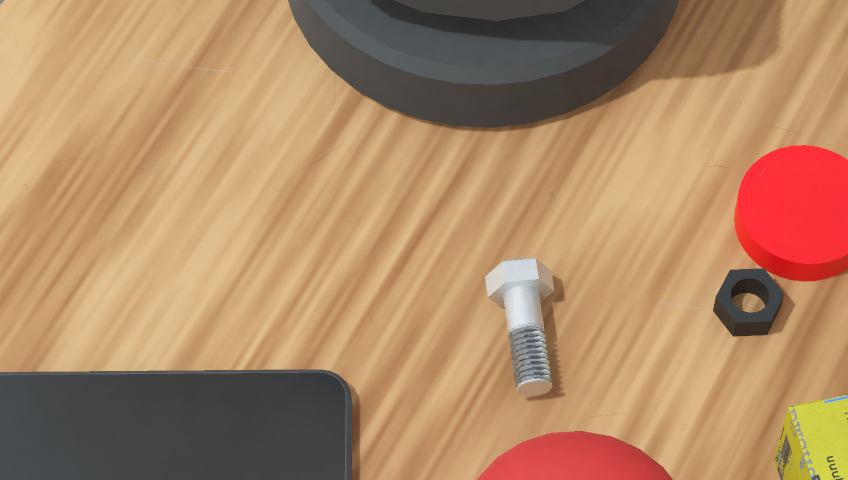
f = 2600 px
The z-distance from the camera to the surface at (x=166, y=477) is 808 mm.
From the look of it, the surface at (x=495, y=282) is 834 mm from the camera.
The range from the camera to the bolt at (x=524, y=319) is 826 mm.
In camera coordinates, the cap at (x=795, y=213) has a depth of 847 mm.
The bolt at (x=524, y=319) and the surface at (x=386, y=326) are 47 mm apart.
From where the picture was taken, the nut at (x=754, y=286) is about 842 mm away.
From the lens, the surface at (x=386, y=326) is about 842 mm away.
Going straight from the surface at (x=617, y=455) to the cap at (x=795, y=213) covers 135 mm.
